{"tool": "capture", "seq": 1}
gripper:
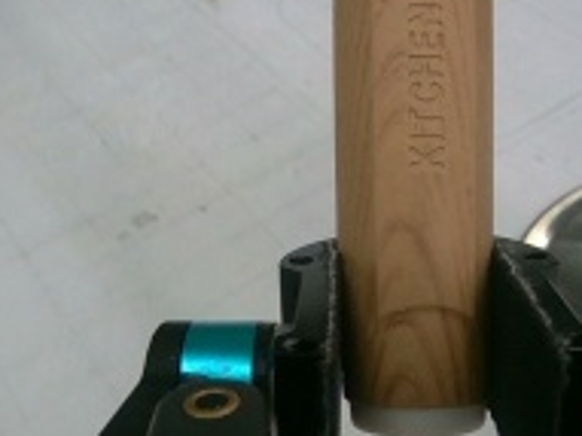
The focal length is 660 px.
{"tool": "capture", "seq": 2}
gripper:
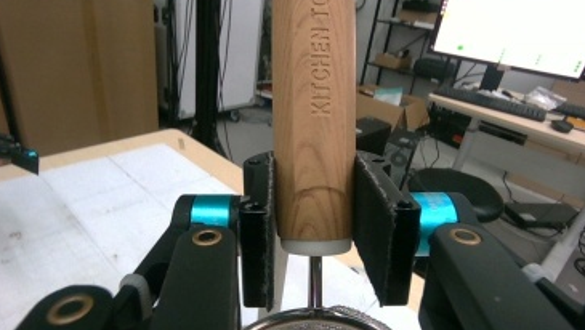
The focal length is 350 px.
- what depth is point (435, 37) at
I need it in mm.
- 1652 millimeters
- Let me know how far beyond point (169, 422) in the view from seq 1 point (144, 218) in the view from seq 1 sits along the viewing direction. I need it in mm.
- 176 millimeters
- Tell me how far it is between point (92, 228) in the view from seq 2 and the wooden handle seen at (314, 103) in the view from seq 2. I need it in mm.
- 545 millimeters
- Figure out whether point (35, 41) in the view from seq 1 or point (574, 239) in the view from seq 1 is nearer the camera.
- point (574, 239) in the view from seq 1
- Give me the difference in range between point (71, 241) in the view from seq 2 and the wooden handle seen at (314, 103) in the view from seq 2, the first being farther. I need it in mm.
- 397 millimeters
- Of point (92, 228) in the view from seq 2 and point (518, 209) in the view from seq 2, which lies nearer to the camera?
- point (92, 228) in the view from seq 2
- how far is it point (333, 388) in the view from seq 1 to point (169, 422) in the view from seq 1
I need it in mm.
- 20 millimeters
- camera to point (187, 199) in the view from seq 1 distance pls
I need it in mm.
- 245 millimeters
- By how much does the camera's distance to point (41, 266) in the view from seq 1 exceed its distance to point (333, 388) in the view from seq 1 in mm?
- 155 millimeters
